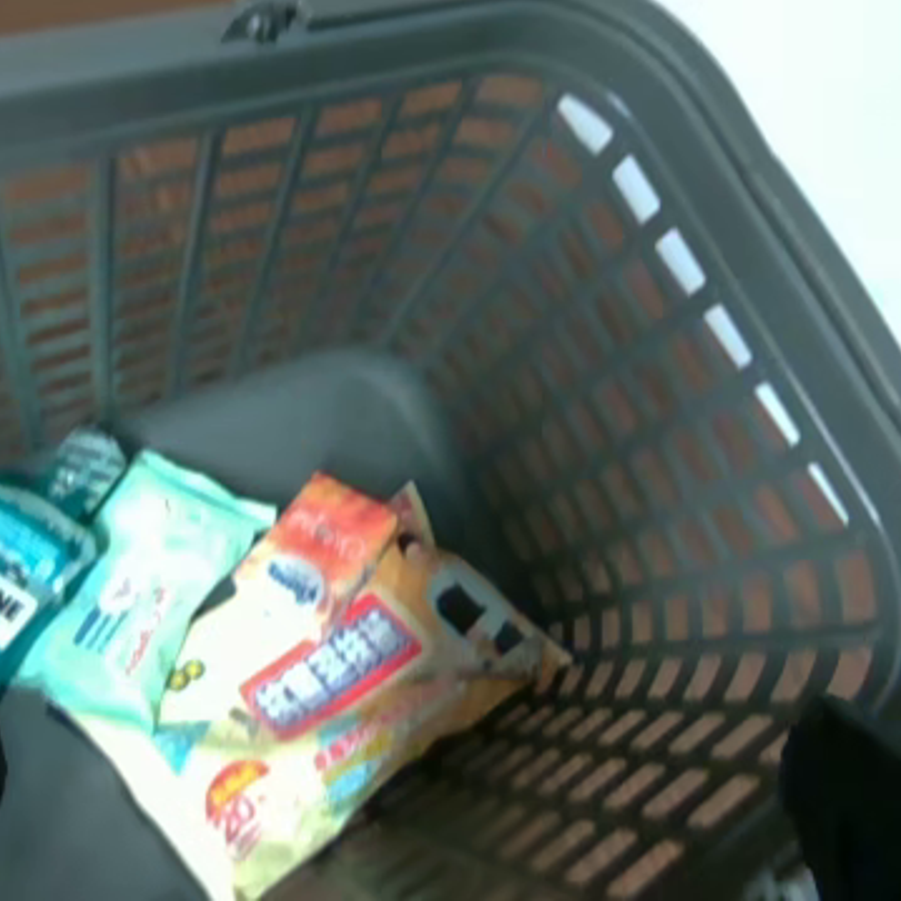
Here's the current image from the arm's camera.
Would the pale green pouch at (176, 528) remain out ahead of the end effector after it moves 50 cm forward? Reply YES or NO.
NO

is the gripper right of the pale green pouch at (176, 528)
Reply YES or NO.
YES

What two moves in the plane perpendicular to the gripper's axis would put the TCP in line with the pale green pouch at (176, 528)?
left by 10.2 cm, down by 13.7 cm

